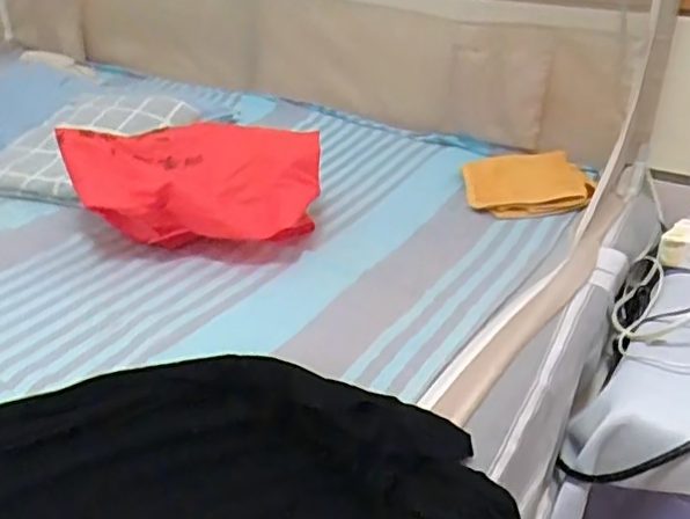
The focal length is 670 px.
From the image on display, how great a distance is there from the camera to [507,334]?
779 mm

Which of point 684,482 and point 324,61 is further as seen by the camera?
point 324,61

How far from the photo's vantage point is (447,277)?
852 mm

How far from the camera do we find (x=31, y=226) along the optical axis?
1018mm

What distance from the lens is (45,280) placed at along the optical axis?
34.86 inches

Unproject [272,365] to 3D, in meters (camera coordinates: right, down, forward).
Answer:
(-0.072, 0.105, 0.667)

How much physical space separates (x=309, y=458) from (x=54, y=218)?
26.57 inches

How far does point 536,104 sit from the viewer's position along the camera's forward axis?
1151 mm

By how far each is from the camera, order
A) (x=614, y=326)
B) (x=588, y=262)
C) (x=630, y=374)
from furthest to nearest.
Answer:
(x=614, y=326)
(x=588, y=262)
(x=630, y=374)

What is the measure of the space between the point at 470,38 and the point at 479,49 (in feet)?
0.078

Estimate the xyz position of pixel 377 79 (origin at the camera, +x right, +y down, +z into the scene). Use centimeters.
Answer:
(6.9, -37.7, 140.5)

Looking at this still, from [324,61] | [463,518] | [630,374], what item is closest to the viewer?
[463,518]

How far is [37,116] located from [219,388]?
39.01 inches

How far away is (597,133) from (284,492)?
0.922m

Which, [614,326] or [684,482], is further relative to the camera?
[614,326]

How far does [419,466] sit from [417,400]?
0.090 metres

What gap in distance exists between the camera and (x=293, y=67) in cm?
152.8

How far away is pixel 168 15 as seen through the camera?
1582 mm

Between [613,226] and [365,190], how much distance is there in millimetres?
407

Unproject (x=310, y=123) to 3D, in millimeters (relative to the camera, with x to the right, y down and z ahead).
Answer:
(-73, -292, 1440)

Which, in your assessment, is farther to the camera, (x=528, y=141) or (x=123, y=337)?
(x=528, y=141)

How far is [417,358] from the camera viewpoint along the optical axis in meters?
0.701

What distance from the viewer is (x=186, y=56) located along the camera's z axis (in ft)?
5.458
